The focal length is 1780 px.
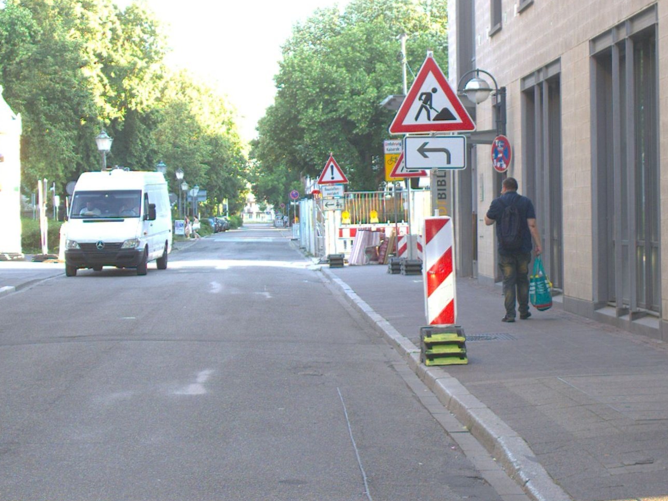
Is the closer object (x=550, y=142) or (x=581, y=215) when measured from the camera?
(x=581, y=215)

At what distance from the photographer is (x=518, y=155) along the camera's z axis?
94.7ft

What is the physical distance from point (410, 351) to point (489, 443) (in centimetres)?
753

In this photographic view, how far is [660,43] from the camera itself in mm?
19610

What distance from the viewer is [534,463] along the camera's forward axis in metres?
10.7

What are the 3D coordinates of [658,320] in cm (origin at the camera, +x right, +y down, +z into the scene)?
(353, 76, 1957)

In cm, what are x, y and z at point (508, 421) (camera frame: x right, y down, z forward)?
(122, 119, 1260)

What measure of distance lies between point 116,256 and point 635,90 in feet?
72.5

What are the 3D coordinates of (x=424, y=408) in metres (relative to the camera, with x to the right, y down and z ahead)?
(0.72, 1.26, 14.34)

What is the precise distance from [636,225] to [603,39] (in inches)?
109

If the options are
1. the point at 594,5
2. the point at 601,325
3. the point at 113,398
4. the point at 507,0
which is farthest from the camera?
the point at 507,0

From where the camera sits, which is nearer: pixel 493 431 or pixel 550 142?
pixel 493 431

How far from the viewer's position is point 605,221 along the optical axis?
869 inches

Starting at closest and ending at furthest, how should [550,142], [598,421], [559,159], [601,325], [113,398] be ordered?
[598,421] < [113,398] < [601,325] < [559,159] < [550,142]

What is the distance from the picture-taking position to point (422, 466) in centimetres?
1109

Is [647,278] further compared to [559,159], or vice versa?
[559,159]

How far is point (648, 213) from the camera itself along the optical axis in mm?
19739

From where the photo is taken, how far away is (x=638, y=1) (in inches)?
782

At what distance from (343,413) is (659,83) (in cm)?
750

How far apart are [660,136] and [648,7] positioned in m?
1.41

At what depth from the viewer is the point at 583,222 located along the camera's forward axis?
77.9ft

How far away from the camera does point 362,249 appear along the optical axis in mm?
50374

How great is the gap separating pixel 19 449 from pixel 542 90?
1762 centimetres
